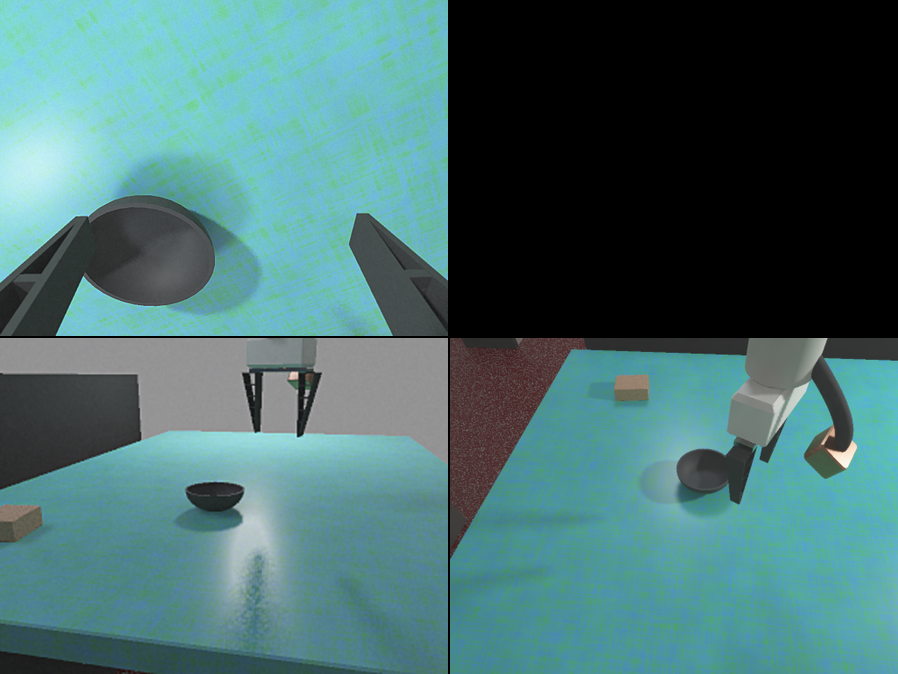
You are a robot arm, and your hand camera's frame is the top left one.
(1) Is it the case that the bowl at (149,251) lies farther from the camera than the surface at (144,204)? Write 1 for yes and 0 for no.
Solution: 1
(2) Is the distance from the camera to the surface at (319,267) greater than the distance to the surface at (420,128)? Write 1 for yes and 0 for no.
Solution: 1
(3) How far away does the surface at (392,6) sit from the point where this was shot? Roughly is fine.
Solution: It's roughly 15 cm from the lens.
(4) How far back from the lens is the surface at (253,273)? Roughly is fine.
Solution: About 24 cm from the camera.
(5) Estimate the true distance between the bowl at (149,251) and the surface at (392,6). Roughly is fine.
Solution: Best guess: 21 cm.
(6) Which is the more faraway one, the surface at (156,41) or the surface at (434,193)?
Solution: The surface at (434,193) is further away.
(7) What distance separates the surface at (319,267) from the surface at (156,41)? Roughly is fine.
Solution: approx 19 cm
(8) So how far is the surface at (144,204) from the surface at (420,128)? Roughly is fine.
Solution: Estimated: 17 cm.
